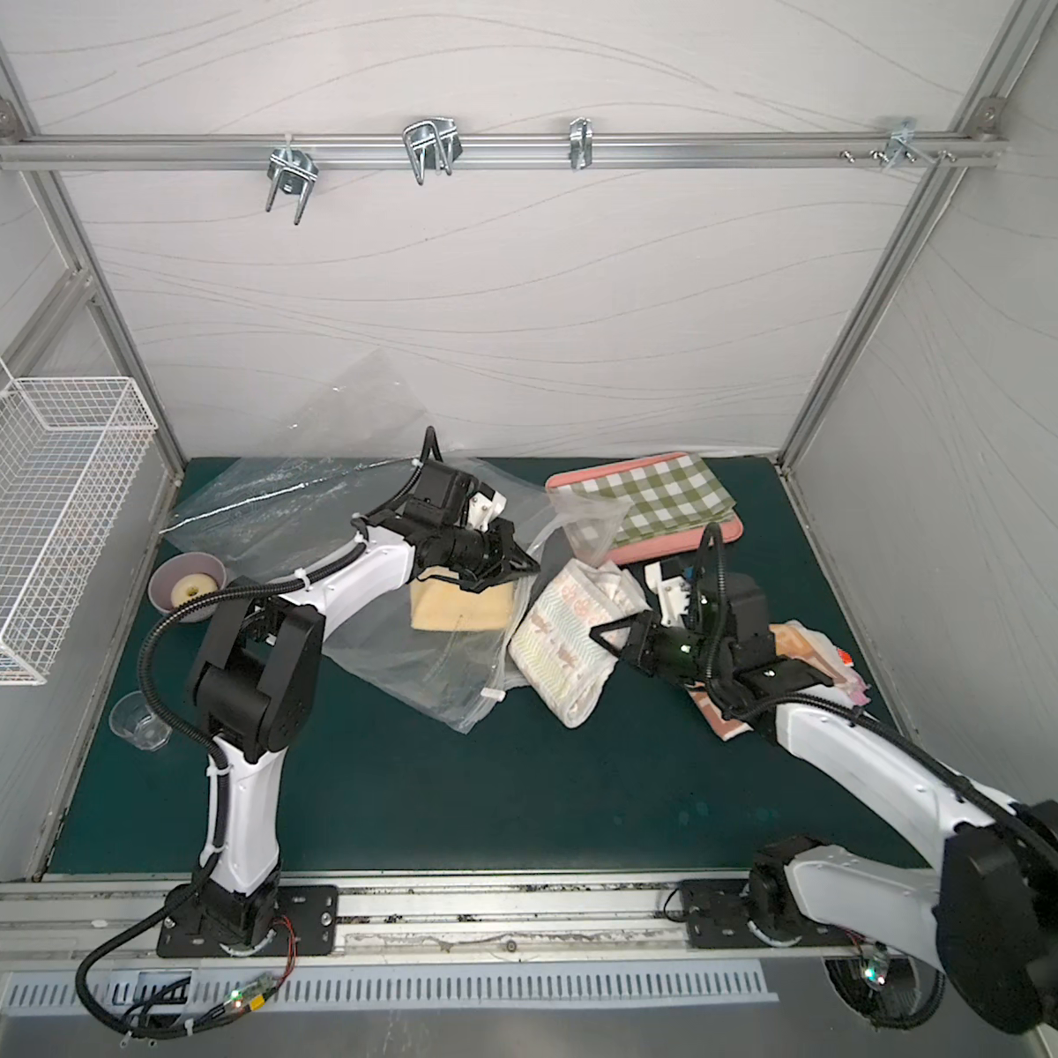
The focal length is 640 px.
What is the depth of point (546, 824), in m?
0.82
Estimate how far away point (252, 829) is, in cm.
59.6
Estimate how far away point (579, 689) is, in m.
0.82
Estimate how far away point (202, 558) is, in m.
1.02
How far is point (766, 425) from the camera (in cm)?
121.4
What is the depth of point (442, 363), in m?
1.11
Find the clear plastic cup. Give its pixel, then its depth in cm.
(130, 718), 88.1 cm
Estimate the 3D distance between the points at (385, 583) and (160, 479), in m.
0.77
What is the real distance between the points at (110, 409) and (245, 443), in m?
0.51
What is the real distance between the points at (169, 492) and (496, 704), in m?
0.80
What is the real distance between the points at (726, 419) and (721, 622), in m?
0.67
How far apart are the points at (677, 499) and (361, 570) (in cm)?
73.8
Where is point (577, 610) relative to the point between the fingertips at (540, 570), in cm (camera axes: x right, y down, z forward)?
4.8, 5.2, -2.1
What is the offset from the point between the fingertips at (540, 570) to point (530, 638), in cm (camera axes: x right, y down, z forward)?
-1.2, 9.8, 1.7
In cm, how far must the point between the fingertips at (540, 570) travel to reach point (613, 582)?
10.1
